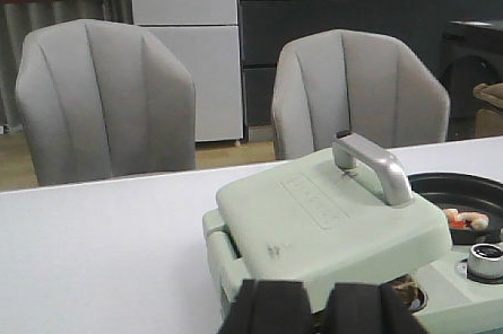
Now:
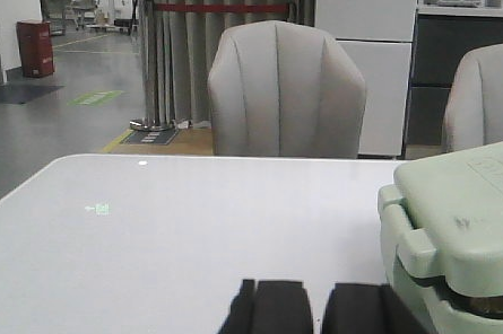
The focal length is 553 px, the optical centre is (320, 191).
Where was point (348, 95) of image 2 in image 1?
[176, 92]
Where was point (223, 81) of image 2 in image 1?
[33, 91]
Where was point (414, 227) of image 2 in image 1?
[235, 255]
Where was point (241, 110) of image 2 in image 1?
[59, 118]
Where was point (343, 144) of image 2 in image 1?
[178, 142]
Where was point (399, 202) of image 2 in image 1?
[221, 229]
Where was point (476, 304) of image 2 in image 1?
hidden
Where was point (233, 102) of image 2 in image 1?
[48, 111]
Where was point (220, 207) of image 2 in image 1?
[42, 249]
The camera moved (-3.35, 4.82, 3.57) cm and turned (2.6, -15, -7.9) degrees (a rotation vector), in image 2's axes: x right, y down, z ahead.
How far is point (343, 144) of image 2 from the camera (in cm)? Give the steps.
Same point in image 1: (178, 142)
Lens distortion: small
With the camera's turn undone = (178, 142) rotated by (-2.6, 15, 7.9) degrees = (332, 160)
Parallax in y = 160 - 144 = 16 px
Pixels from centre = 160 - 191 = -31 px
Depth = (focal length * move down - pixels from centre * move ahead) / parallax = (553 * 4.82 - (-31) * 3.57) / 16 = (2665.46 - (-110.67)) / 16 = 2776.13 / 16 = 173.5 cm
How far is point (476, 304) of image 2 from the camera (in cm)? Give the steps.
Same point in image 1: hidden, so can't triangulate
Depth ~ 38.2 cm
